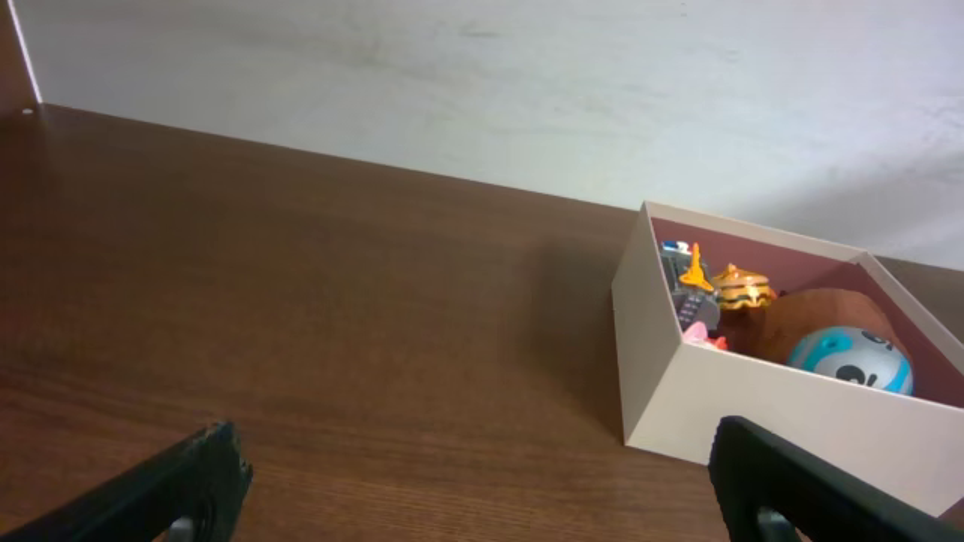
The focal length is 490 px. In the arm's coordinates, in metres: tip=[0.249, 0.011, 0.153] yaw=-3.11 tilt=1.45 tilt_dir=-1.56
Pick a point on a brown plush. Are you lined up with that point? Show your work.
Brown plush: pixel (764, 331)
Spot straight below the gripper: below the image
Error right in the image ≈ 0.233 m
Error up in the image ≈ 0.218 m
Image right, in the arm's axes = (cos(yaw), sin(yaw)) = (cos(-3.11), sin(-3.11)) = (-1.000, -0.032)
Image up, in the arm's axes = (-sin(yaw), cos(yaw)) = (0.032, -1.000)
Move = error right * image right + error up * image up = 0.233 * (-1.000, -0.032) + 0.218 * (0.032, -1.000) = (-0.226, -0.225) m
Target = tip + move = (0.249, 0.011) + (-0.226, -0.225) = (0.023, -0.214) m
Length of the move = sqrt((-0.226)^2 + (-0.225)^2) = 0.319 m
Lined up (within 0.02 m)? 0.319 >= 0.02, so no
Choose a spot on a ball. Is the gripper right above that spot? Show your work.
Ball: pixel (841, 353)
Spot straight below the gripper: below the image
Error right in the image ≈ 0.222 m
Error up in the image ≈ 0.146 m
Image right, in the arm's axes = (cos(yaw), sin(yaw)) = (cos(-3.11), sin(-3.11)) = (-1.000, -0.032)
Image up, in the arm's axes = (-sin(yaw), cos(yaw)) = (0.032, -1.000)
Move = error right * image right + error up * image up = 0.222 * (-1.000, -0.032) + 0.146 * (0.032, -1.000) = (-0.217, -0.153) m
Target = tip + move = (0.249, 0.011) + (-0.217, -0.153) = (0.032, -0.142) m
Length of the move = sqrt((-0.217)^2 + (-0.153)^2) = 0.266 m
Lined up (within 0.02 m)? 0.266 >= 0.02, so no
